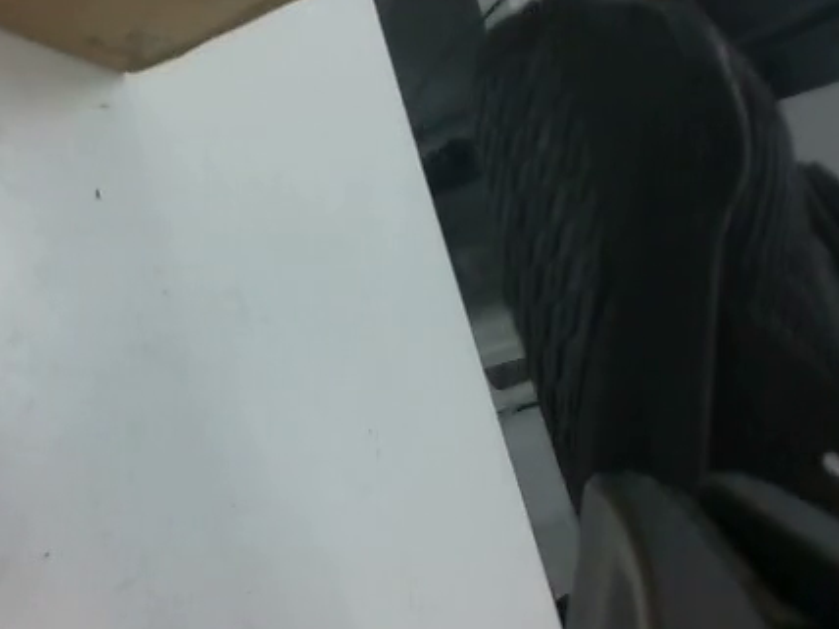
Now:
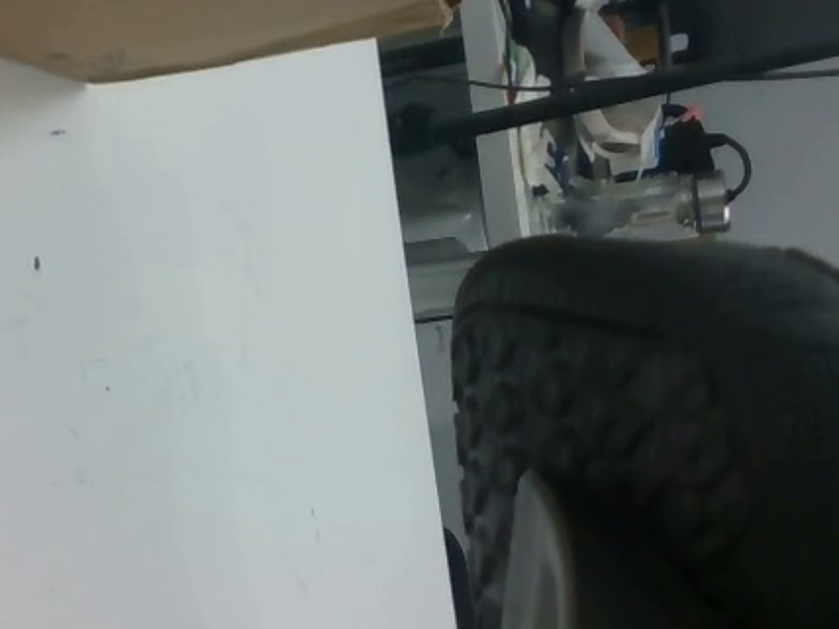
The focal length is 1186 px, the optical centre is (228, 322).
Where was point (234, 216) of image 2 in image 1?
[266, 186]
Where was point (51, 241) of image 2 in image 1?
[108, 183]
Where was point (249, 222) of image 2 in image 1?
[281, 193]
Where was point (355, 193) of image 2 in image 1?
[385, 185]
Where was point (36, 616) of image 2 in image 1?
[124, 441]
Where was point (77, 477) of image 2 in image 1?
[147, 351]
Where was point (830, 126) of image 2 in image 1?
out of view
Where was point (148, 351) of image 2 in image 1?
[198, 273]
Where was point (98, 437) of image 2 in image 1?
[163, 327]
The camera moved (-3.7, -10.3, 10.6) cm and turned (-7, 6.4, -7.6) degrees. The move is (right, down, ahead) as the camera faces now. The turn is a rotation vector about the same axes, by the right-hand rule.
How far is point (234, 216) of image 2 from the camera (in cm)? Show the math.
In image 1: (266, 186)
Lens distortion: small
With the camera's turn undone = (266, 186) rotated by (7, -6.4, 7.6) degrees = (161, 34)
Disparity in y = 34 - 216 = -182 px
Pixels from centre = 34 - 322 = -288 px
Depth = (focal length * move down - pixels from centre * move ahead) / disparity = (1186 * (-10.3) - (-288) * 10.6) / (-182) = (-12215.8 - (-3052.8)) / (-182) = -9163 / (-182) = 50.3 cm
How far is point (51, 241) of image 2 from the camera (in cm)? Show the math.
In image 1: (108, 183)
Lens distortion: small
With the camera's turn undone = (108, 183) rotated by (7, -6.4, 7.6) degrees = (-2, 5)
Disparity in y = 5 - 241 = -236 px
Pixels from centre = 5 - 322 = -317 px
Depth = (focal length * move down - pixels from centre * move ahead) / disparity = (1186 * (-10.3) - (-317) * 10.6) / (-236) = (-12215.8 - (-3360.2)) / (-236) = -8855.6 / (-236) = 37.5 cm
